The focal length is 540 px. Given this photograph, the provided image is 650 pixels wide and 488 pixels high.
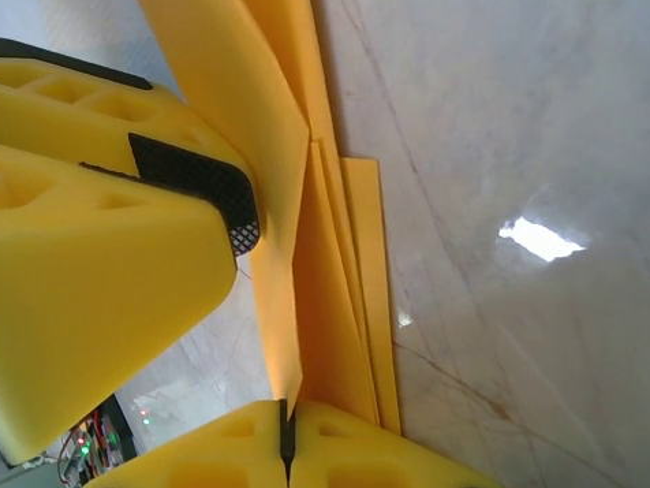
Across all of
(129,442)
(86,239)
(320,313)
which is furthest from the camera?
(129,442)

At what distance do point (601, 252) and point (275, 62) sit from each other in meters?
0.04

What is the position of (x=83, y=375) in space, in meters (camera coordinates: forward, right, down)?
(0.068, -0.032, 0.017)

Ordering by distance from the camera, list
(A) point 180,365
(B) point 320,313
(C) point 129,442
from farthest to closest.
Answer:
(C) point 129,442, (A) point 180,365, (B) point 320,313

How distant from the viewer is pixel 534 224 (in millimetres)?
50

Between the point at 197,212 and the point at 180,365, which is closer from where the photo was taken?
the point at 197,212

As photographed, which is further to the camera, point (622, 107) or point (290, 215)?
point (290, 215)

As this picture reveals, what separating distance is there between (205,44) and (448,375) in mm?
59

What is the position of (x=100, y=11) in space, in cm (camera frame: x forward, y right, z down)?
(14.2, -6.2, -6.5)

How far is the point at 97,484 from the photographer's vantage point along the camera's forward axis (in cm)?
6.4

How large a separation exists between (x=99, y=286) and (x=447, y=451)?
0.05 m

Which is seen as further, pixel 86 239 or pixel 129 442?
pixel 129 442

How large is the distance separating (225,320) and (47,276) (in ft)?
0.24

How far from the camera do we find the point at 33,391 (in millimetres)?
65

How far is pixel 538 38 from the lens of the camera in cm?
4.4

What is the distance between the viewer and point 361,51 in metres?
0.06

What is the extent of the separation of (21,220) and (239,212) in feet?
0.12

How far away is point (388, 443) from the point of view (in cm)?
7.5

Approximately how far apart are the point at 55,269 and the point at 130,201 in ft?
0.05

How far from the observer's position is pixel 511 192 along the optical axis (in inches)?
2.01

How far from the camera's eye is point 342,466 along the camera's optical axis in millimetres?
71

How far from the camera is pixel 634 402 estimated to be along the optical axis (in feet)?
0.16

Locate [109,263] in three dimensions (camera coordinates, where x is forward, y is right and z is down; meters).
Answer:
(0.066, -0.027, 0.002)
